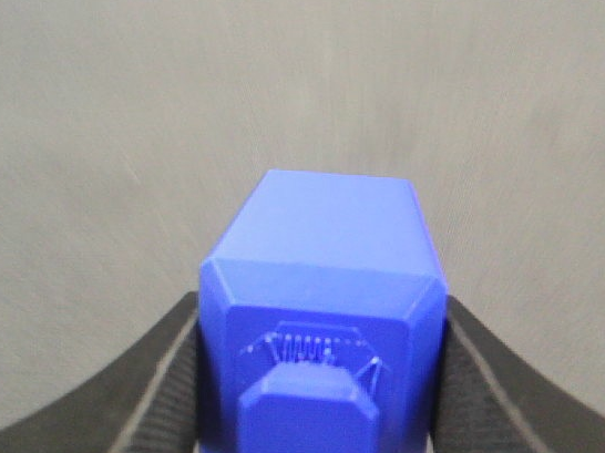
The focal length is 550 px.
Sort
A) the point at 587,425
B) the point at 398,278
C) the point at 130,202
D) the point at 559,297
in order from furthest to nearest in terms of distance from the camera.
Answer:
the point at 130,202, the point at 559,297, the point at 398,278, the point at 587,425

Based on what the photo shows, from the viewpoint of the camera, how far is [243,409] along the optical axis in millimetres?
78

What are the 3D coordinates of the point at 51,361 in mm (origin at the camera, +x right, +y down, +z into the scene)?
(-143, 77, 327)

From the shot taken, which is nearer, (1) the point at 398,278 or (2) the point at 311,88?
(1) the point at 398,278

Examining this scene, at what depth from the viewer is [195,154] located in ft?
1.234

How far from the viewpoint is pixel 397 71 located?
392 mm

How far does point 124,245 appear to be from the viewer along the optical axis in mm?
352

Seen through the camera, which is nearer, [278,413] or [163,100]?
[278,413]

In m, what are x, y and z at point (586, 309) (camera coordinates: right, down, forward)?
(0.162, 0.047, 0.313)

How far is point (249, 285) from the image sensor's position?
0.332 ft

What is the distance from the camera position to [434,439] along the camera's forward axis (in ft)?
0.352

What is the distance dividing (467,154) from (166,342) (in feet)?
0.989

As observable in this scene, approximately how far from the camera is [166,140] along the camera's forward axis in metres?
0.382

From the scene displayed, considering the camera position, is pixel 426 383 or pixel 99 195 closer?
pixel 426 383

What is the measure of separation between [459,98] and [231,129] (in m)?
0.161

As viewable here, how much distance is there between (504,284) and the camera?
1.059 feet

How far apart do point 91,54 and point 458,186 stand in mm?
289

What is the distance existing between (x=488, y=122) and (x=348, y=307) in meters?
0.307

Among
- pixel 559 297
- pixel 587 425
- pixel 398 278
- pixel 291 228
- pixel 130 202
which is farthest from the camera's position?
pixel 130 202

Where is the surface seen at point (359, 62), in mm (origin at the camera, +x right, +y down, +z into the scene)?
(42, -121, 398)

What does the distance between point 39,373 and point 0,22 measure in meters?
0.285

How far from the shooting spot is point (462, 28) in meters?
0.404

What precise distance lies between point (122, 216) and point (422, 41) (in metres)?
0.248
